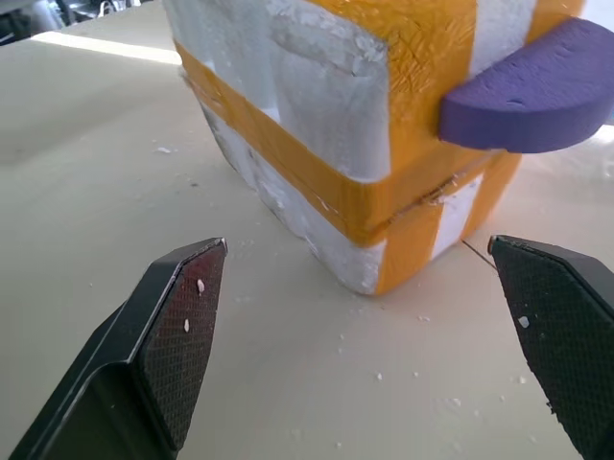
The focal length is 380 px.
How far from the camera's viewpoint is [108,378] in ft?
0.18

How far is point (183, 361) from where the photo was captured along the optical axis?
7.2 cm

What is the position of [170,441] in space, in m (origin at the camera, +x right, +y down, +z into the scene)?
(-0.023, 0.037, 0.066)

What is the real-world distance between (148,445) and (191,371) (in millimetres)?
15

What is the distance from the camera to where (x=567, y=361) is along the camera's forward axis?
7.1cm

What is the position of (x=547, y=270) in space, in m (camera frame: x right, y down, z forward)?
(0.051, 0.009, 0.078)

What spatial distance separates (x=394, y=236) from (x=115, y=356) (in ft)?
0.59

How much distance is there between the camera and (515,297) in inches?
3.54

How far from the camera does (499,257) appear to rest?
0.10 metres

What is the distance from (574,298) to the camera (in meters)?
0.07

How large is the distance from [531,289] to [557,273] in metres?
0.01

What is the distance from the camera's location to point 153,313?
0.06 meters

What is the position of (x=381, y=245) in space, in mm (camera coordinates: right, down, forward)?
(44, 9, 213)

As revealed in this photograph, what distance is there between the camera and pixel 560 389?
7.2 centimetres

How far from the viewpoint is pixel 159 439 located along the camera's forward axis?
2.56 inches
